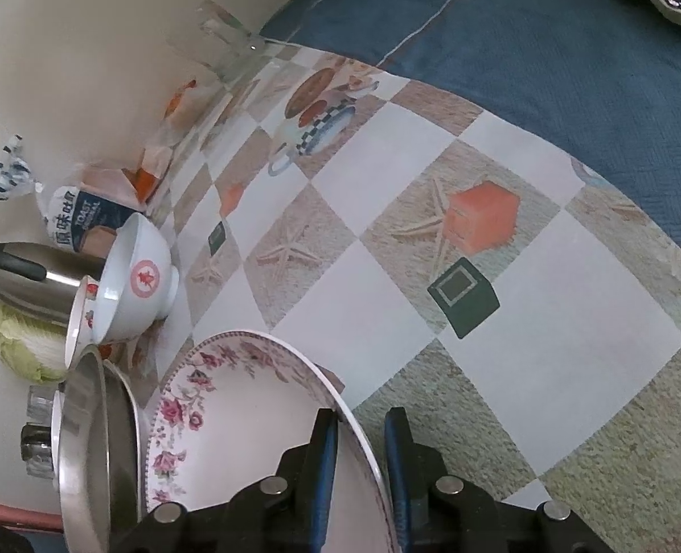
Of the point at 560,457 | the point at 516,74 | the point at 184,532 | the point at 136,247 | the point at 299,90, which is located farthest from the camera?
the point at 299,90

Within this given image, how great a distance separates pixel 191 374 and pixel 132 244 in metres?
0.184

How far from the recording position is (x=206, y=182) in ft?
1.021

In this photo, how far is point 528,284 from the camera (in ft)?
0.349

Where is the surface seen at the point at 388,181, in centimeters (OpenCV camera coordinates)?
(2.2, -4.6, 16.3)

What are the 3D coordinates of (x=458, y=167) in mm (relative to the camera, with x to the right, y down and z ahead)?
(50, -48, 140)

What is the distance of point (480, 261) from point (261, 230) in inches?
5.58

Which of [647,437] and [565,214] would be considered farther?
[565,214]

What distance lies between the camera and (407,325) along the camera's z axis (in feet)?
0.428

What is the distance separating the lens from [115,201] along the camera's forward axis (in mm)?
415

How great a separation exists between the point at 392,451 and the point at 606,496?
0.231 ft

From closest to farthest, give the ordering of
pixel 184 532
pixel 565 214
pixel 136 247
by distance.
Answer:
1. pixel 184 532
2. pixel 565 214
3. pixel 136 247

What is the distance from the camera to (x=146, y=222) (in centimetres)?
24.5

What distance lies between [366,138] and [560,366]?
15.0 centimetres

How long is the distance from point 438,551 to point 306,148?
0.223 m

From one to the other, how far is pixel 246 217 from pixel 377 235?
0.382 ft

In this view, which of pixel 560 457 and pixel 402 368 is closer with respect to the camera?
pixel 560 457

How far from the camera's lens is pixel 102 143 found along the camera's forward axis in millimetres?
452

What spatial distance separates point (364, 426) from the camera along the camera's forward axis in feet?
0.417

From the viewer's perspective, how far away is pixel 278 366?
141mm

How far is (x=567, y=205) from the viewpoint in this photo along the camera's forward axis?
0.343 feet

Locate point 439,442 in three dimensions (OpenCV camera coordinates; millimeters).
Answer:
(34, 57, 107)

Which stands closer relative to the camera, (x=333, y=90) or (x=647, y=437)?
(x=647, y=437)
